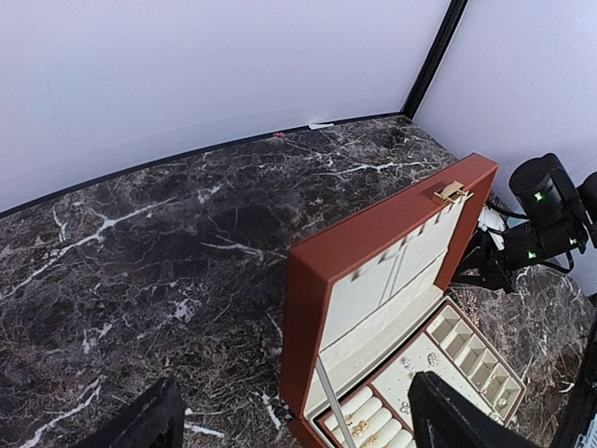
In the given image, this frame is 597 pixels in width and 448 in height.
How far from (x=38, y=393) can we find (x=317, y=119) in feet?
2.231

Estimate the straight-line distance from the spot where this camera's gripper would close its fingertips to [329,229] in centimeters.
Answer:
8.6

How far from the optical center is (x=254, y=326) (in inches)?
13.36

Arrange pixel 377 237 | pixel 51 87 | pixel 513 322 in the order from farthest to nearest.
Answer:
pixel 513 322 > pixel 51 87 > pixel 377 237

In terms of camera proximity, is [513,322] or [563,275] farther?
[563,275]

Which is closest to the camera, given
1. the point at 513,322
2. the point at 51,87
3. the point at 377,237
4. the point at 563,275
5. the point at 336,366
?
the point at 377,237

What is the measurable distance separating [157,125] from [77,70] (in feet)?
0.527

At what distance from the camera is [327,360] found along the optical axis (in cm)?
24.4

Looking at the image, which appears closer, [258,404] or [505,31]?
[258,404]

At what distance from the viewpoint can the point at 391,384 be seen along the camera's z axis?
10.33 inches

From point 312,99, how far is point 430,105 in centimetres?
40.2

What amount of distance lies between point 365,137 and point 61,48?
583mm

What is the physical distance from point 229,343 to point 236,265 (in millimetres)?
100

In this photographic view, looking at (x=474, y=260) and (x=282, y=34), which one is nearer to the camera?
(x=474, y=260)

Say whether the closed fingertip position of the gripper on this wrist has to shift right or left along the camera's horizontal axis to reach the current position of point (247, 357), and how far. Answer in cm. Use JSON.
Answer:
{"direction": "left", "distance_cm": 4.8}

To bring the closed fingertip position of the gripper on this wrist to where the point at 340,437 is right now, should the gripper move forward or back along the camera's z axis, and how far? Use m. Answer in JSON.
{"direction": "forward", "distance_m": 0.132}

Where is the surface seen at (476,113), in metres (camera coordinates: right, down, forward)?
(0.478, -0.288, 0.695)

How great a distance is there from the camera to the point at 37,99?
0.300m

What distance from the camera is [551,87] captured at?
504 mm

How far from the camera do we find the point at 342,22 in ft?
1.660

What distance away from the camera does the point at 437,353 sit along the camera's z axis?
0.291 meters

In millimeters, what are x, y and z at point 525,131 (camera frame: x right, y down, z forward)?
(560, -224, 597)

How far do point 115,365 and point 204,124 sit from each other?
395 mm

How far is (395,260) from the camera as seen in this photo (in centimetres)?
22.6

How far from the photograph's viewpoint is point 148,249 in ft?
1.212

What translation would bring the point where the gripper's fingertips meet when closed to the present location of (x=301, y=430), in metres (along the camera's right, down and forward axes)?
(0.007, 0.126, 0.149)

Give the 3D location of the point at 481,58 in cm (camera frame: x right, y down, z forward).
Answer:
(47.6, -41.5, 62.3)
